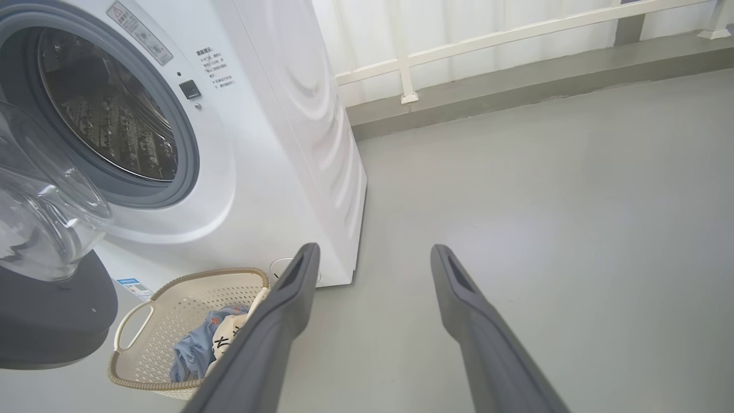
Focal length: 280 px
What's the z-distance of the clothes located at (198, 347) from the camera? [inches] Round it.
21 inches
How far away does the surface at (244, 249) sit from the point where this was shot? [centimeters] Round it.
57 centimeters
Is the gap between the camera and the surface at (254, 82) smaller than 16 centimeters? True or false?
false
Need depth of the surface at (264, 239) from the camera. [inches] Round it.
22 inches
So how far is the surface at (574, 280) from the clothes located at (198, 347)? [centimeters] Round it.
72 centimeters
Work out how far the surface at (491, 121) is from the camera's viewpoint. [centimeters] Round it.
105 centimeters
